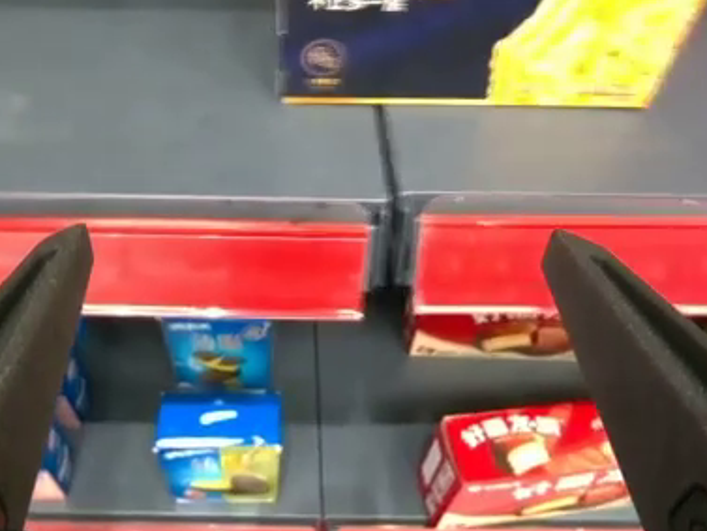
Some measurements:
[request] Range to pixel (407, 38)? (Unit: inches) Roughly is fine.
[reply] 10 inches
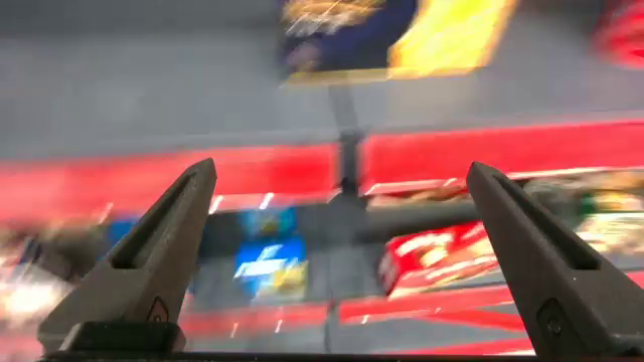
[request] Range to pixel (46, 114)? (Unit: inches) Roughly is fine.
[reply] 9 inches
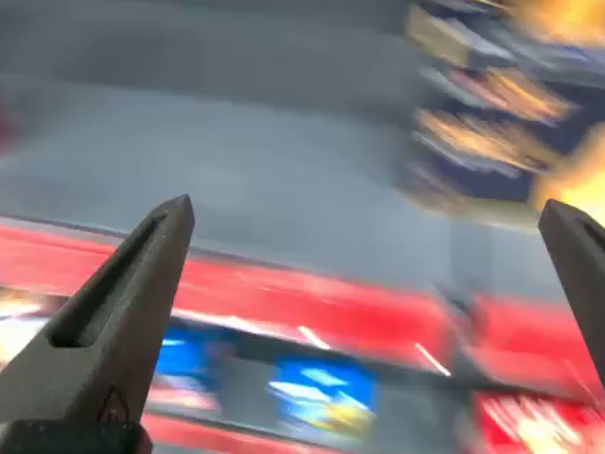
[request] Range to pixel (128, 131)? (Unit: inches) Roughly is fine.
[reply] 13 inches
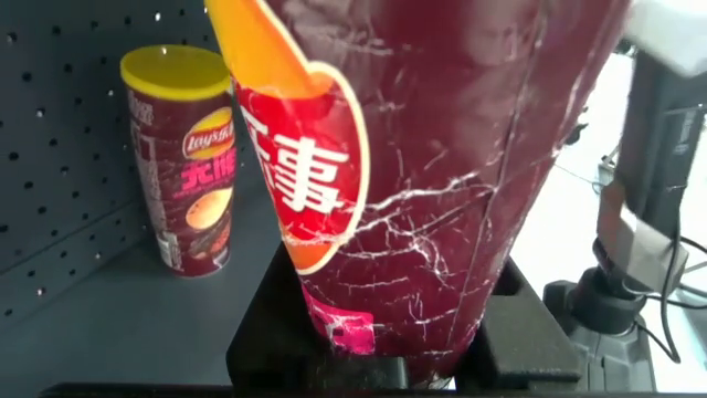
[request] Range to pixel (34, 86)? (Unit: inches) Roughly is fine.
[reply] 9 inches
